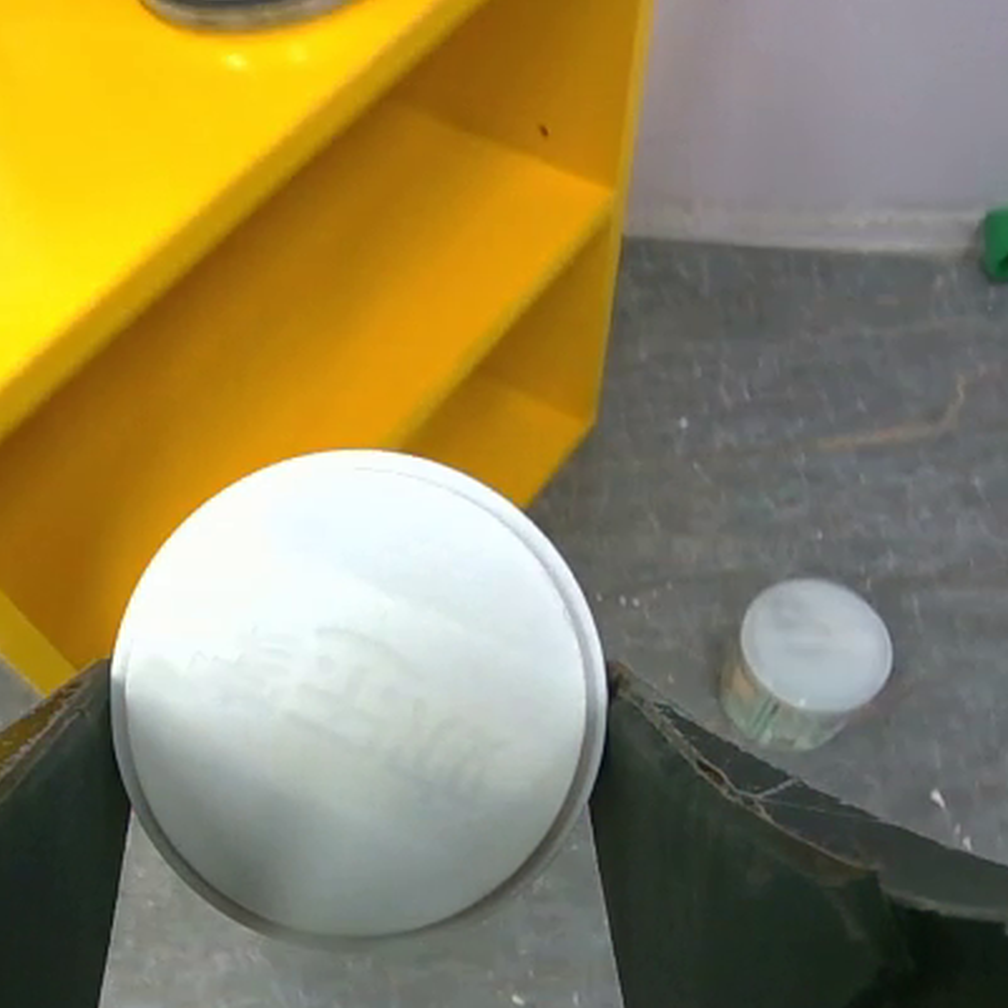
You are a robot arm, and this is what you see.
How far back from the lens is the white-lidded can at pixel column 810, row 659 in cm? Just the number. 45.8
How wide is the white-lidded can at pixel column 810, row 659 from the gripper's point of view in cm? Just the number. 8.7
